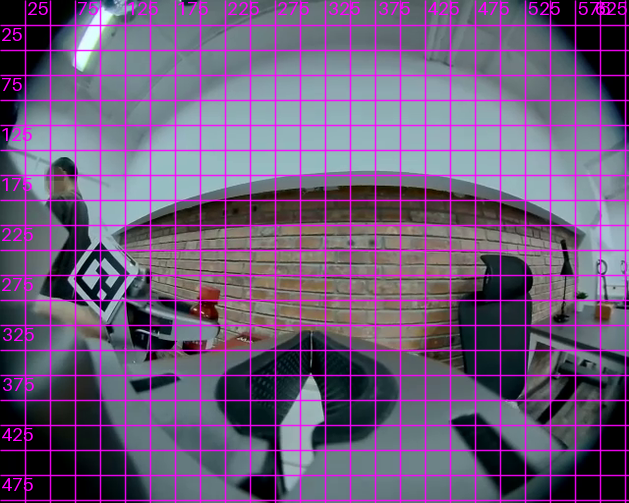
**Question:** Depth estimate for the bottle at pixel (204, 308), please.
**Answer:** approximately 17.1 centimetres

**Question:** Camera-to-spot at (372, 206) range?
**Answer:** approximately 54.5 centimetres

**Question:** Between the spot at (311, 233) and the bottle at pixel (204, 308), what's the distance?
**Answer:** approximately 46.1 centimetres

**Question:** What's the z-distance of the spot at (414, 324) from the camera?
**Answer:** approximately 47.7 centimetres

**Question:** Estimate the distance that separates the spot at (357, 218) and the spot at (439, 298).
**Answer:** approximately 45.5 centimetres

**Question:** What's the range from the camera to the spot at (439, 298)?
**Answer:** approximately 46.6 centimetres

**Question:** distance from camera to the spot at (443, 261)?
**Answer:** approximately 47.5 centimetres

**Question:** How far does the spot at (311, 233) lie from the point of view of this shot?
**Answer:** approximately 58.3 centimetres

